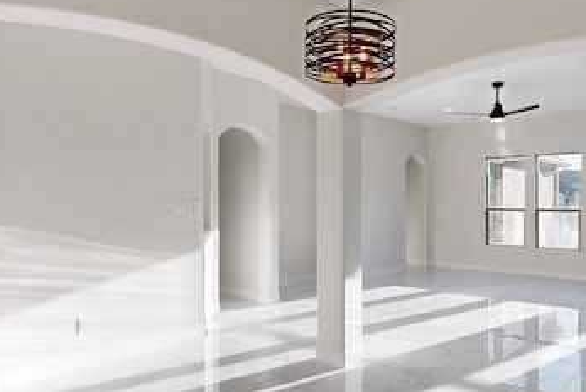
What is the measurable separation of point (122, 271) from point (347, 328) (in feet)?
7.17

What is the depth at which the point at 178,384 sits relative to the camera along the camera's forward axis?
4245 mm

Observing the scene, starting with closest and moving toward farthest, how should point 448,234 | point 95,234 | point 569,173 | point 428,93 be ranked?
point 95,234, point 428,93, point 569,173, point 448,234

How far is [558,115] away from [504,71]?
3525 mm

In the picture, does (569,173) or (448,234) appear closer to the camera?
(569,173)

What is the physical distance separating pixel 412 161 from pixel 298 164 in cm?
381

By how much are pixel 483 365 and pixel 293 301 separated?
341 centimetres

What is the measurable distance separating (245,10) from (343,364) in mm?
2941

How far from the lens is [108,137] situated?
4.96 meters

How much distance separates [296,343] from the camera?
5.24 metres

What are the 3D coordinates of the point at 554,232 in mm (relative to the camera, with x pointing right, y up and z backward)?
(4897, -679, -9035)

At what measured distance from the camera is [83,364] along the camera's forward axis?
4811mm

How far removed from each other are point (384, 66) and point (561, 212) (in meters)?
7.87

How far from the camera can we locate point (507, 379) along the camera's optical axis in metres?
3.97

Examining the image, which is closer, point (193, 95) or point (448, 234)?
point (193, 95)

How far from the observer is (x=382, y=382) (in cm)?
404

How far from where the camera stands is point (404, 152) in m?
10.3

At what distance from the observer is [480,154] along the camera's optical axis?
9.93 metres

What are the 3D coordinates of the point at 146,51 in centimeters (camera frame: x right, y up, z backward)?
(-137, 138, -524)

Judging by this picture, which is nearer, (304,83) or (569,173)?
(304,83)

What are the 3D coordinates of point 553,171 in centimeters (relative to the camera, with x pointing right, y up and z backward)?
(487, 46, -905)

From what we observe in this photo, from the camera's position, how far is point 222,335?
5.68 m

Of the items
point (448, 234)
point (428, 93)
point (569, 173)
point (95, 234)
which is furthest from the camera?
point (448, 234)
